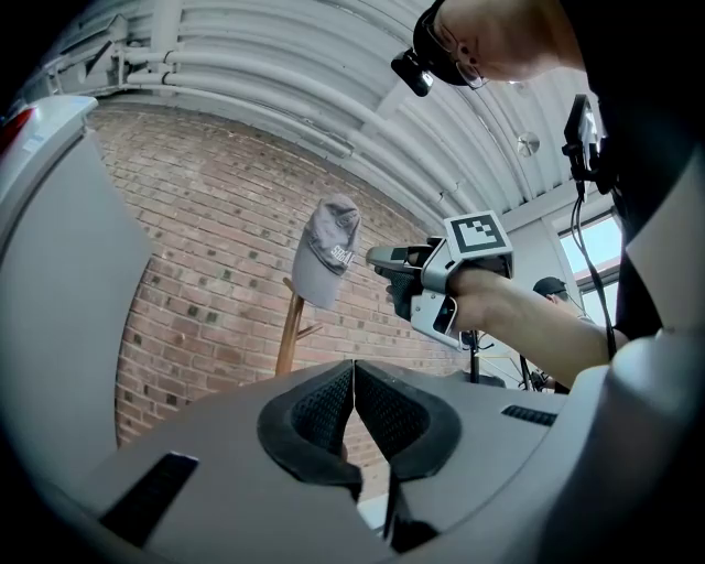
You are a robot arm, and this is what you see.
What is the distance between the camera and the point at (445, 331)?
approximately 16.9 centimetres
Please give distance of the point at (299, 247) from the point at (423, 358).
approximately 111.3 centimetres
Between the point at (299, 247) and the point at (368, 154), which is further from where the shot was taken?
the point at (368, 154)
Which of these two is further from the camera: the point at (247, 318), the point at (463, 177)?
the point at (463, 177)
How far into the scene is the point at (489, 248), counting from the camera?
approximately 14.2 centimetres
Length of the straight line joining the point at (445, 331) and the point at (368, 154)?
approximately 131.0 centimetres
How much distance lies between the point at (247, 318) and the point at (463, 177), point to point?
approximately 213.1 centimetres
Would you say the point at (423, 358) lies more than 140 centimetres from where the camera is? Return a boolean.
false
